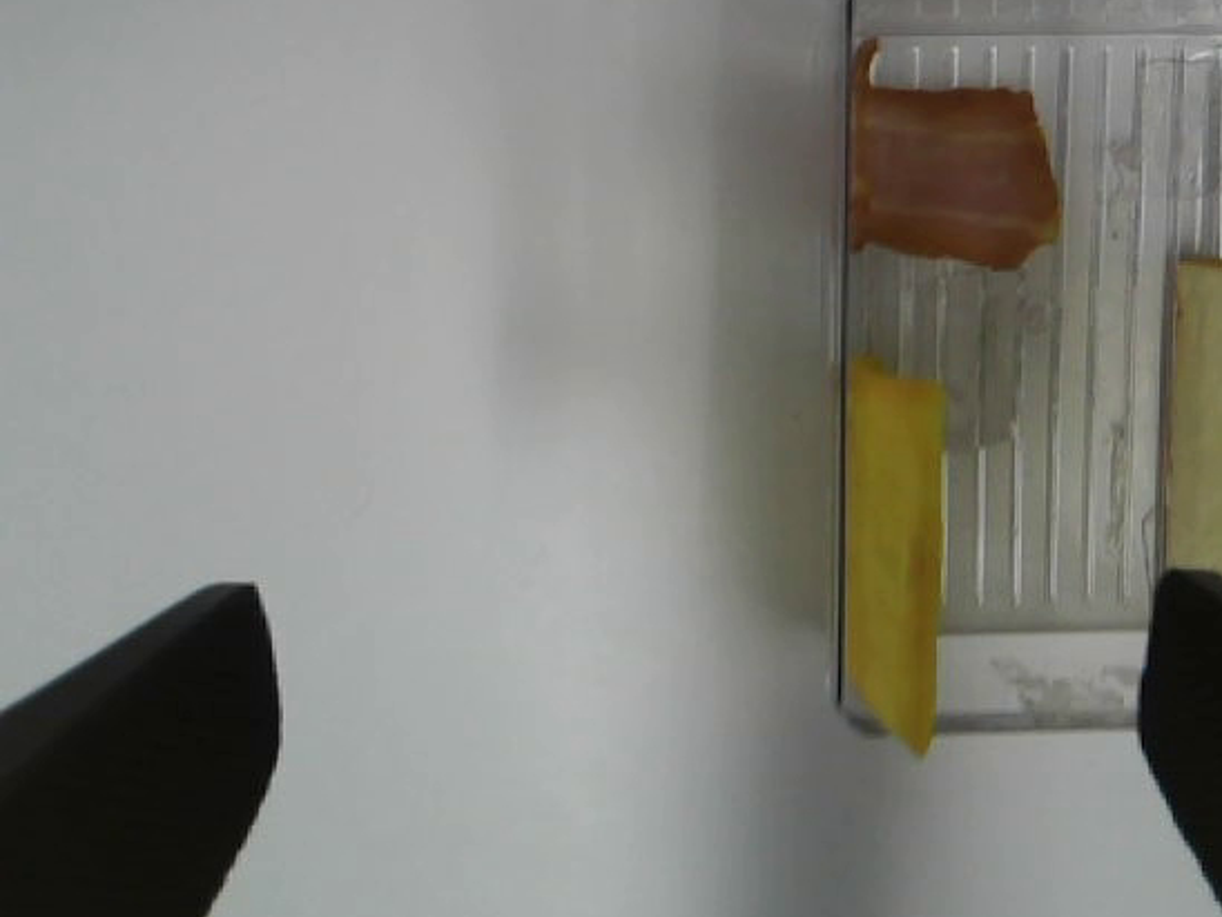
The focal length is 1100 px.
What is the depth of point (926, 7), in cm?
32.0
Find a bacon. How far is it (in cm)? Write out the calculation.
Location: (953, 181)
Opposite edges: (853, 143), (1049, 169)
Size in the image = √((1049 - 853)² + (169 - 143)²) = 198 px
Actual size ≈ 5.8 cm
Depth = focal length × actual size / size in the image = 1100 × 5.8 / 198 = 32.2 cm
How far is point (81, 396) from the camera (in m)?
0.32
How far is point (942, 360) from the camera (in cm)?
32.6
